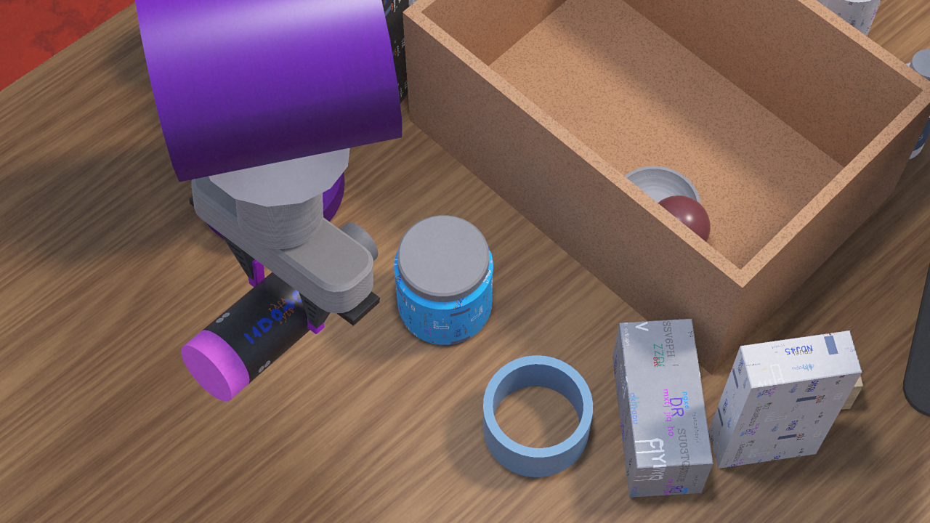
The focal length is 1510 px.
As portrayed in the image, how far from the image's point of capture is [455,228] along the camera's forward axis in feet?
4.226

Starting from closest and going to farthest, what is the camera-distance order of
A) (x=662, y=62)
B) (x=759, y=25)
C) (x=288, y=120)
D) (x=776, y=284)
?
(x=288, y=120) → (x=776, y=284) → (x=759, y=25) → (x=662, y=62)

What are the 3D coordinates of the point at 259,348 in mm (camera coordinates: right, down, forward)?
(-123, 52, 908)

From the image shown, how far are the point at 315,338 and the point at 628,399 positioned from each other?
0.955 feet

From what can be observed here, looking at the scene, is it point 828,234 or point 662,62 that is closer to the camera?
point 828,234

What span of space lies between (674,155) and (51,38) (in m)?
1.246

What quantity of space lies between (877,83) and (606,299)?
0.989ft

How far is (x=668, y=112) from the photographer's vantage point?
4.771 ft

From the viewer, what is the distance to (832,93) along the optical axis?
1.361m

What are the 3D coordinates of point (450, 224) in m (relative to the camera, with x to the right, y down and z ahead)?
(-0.013, -0.031, 1.290)

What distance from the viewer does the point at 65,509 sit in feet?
4.180

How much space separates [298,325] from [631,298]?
0.490 meters

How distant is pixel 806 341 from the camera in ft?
3.777

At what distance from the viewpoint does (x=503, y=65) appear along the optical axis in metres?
1.481

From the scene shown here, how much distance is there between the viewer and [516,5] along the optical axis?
143.8 cm

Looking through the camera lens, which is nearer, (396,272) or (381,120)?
(381,120)

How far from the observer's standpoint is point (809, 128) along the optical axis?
1424mm
